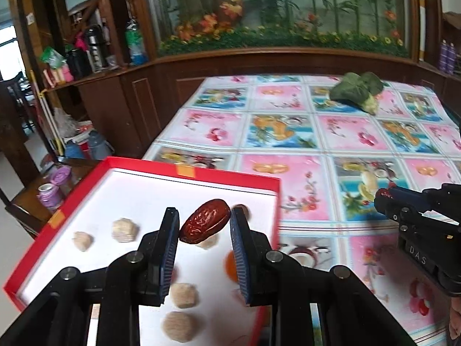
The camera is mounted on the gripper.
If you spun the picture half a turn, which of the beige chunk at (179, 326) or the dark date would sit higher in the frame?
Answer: the beige chunk
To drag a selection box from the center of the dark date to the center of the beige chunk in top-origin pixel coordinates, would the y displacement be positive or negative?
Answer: positive
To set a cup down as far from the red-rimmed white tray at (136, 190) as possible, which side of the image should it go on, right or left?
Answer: right
